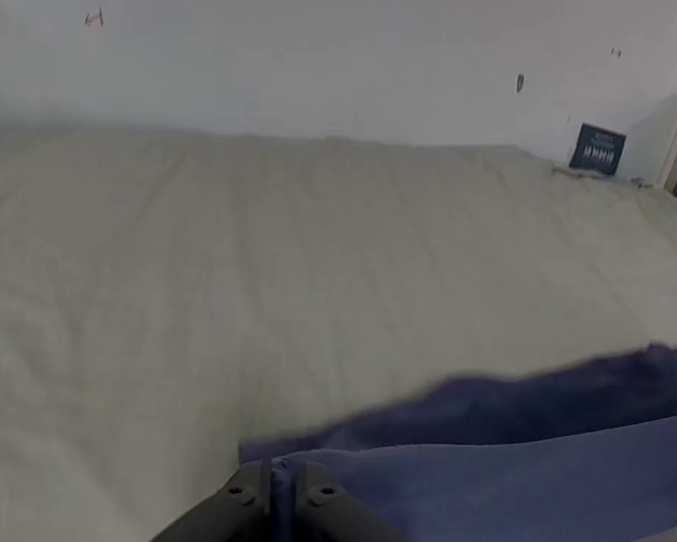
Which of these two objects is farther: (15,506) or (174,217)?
(174,217)

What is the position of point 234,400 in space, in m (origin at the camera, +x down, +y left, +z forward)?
(0.103, 0.080, 0.307)

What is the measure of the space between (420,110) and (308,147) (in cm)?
30.9

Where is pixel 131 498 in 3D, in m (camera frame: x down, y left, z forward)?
(0.156, 0.137, 0.227)

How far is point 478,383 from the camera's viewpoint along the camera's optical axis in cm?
34.7

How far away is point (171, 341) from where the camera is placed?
0.343 meters

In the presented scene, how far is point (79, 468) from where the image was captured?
0.232 m

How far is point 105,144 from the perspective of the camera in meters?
0.702

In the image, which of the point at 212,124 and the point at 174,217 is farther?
the point at 212,124

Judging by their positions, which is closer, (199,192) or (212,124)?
(199,192)

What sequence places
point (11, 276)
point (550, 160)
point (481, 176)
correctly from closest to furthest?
point (11, 276)
point (481, 176)
point (550, 160)

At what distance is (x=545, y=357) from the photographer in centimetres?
39.4

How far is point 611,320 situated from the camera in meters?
0.460

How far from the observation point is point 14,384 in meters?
0.268

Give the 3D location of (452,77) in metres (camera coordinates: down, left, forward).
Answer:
(-0.440, -0.270, 0.862)

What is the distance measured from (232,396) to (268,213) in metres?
0.295

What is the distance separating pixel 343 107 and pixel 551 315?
0.651 meters

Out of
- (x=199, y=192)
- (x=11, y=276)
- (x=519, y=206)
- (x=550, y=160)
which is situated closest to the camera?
(x=11, y=276)

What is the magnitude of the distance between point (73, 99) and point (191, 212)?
0.599 metres

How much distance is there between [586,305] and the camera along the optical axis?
476 millimetres

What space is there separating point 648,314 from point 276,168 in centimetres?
62.0

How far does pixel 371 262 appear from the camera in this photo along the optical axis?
1.576 ft

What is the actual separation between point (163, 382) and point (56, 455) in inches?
4.18
